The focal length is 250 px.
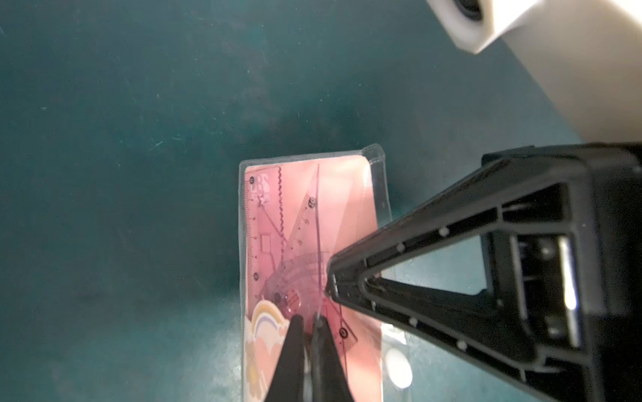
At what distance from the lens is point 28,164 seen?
125mm

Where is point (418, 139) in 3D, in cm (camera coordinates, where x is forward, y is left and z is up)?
(17.7, -6.7, 4.0)

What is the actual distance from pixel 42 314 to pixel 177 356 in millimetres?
71

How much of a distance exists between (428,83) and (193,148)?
164mm

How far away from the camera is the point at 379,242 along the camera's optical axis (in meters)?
0.10

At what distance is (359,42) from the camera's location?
6.69 inches

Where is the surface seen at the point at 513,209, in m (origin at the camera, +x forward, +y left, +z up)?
(0.077, -0.057, -0.002)

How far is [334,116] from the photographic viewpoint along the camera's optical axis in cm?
16.4

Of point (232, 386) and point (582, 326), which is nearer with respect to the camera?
point (582, 326)

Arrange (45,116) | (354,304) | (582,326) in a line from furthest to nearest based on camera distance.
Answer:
(45,116) > (354,304) > (582,326)

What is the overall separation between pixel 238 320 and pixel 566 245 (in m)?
0.15

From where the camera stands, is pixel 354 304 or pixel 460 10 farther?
pixel 354 304

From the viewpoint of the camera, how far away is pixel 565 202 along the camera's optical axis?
0.224 feet

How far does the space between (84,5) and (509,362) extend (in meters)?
0.25

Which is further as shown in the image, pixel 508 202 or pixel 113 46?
pixel 113 46

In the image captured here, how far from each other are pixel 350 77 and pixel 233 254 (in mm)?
131

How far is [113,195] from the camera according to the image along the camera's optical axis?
133 millimetres

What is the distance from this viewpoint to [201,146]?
0.14m

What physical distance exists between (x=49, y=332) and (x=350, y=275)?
15.9cm

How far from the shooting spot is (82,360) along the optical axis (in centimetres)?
12.8

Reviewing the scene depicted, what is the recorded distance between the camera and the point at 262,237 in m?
0.12

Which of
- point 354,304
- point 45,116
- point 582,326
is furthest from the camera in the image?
point 45,116

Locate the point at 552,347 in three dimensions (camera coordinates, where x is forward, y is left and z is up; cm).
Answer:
(7.1, -6.2, -3.7)
